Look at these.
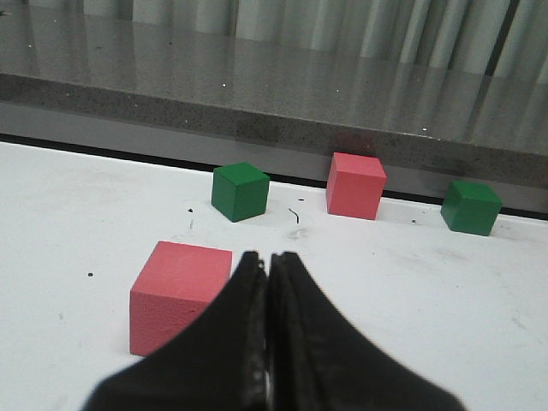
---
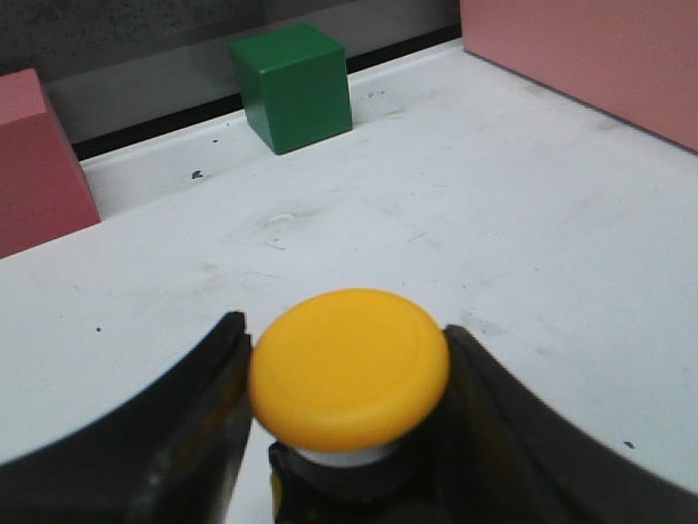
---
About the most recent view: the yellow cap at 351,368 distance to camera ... 10.0cm.
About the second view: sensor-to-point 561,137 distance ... 28.8cm.
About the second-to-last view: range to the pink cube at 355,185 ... 50.6cm.
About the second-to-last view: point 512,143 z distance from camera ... 57.2cm.
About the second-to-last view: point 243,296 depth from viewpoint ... 9.0cm.
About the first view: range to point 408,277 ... 43.2cm.
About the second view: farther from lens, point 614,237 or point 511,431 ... Point 614,237.
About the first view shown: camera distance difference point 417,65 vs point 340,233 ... 62.2cm.
